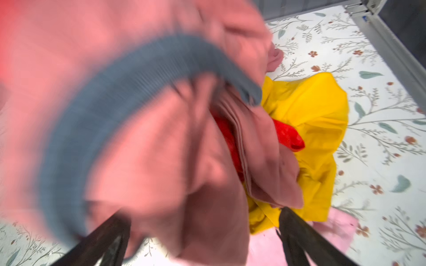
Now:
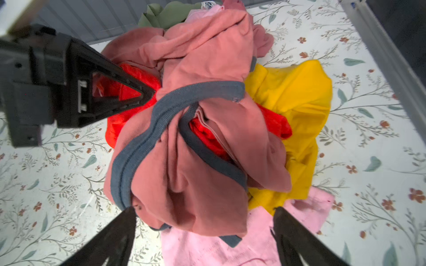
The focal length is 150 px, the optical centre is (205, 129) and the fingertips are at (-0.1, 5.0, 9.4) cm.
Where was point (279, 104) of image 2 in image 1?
[290, 117]
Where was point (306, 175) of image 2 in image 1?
[324, 194]
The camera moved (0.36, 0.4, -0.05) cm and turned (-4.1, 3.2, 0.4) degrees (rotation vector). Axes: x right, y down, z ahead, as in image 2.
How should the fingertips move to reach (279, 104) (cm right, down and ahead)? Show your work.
In image 1: (290, 117)
Lens distortion: small
Corrected for the turn = (290, 117) rotated by (4.1, -3.2, -0.4) degrees = (280, 106)
Parallax in y = 106 - 104 = 2 px, too small to triangulate
Depth ≈ 18.7 cm
Right of the camera = (x - centre x) × depth / focal length = (279 - 205) × 18.7 / 150 = 9.2 cm
Down from the camera = (y - centre y) × depth / focal length = (104 - 129) × 18.7 / 150 = -3.1 cm
Offset = (right, down, depth) - fingertips = (9.2, -3.1, 18.7) - (-0.1, 5.0, 9.4) = (9.3, -8.1, 9.3) cm
Between the fingers? no
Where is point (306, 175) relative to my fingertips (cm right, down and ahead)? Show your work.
In image 1: (324, 194)
Lens distortion: small
Corrected for the turn = (324, 194) rotated by (4.1, -3.2, -0.4) degrees = (308, 179)
Parallax in y = 179 - 175 = 4 px, too small to triangulate
Depth ≈ 20.2 cm
Right of the camera ≈ 13.7 cm
Down from the camera ≈ 5.8 cm
Offset = (right, down, depth) - fingertips = (13.7, 5.8, 20.2) - (-0.1, 5.0, 9.4) = (13.8, 0.8, 10.8) cm
Between the fingers? no
